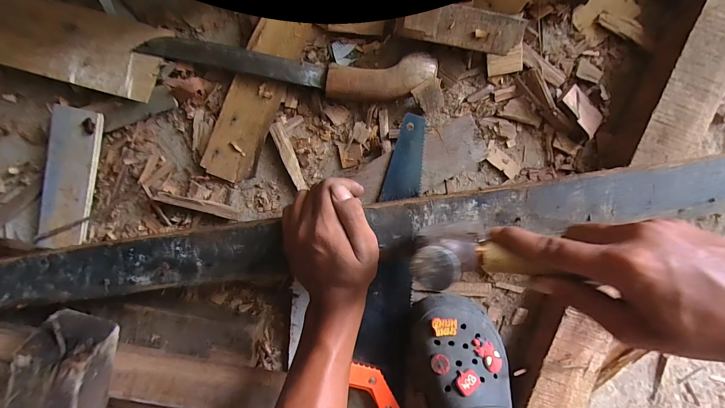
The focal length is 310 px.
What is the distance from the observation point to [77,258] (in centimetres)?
32.8

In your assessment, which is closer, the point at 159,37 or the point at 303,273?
the point at 303,273

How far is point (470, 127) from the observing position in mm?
366

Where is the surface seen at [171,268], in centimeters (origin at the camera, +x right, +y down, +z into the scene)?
(-19.9, 6.8, 32.6)

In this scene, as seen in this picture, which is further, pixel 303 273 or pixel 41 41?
pixel 41 41

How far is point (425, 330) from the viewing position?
1.190ft

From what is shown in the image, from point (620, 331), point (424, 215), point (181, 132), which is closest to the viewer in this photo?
point (620, 331)

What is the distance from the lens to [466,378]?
1.143 ft

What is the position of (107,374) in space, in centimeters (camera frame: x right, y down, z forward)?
(-26.4, 17.6, 32.4)

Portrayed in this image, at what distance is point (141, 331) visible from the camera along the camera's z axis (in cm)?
37.7

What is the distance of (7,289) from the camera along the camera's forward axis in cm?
33.0

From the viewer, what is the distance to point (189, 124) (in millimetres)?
408

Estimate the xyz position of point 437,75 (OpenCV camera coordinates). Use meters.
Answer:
(0.094, -0.162, 0.393)

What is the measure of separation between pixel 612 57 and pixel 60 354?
68.1 centimetres

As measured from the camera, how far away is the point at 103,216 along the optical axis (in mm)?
412

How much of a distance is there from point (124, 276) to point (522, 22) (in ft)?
1.667

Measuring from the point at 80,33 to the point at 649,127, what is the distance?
0.685m

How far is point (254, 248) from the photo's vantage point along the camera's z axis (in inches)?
12.53

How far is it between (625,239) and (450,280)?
11.1cm

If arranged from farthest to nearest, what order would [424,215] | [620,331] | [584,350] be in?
[584,350] → [424,215] → [620,331]

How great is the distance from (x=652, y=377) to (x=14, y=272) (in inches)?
29.87

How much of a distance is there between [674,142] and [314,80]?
0.408 metres
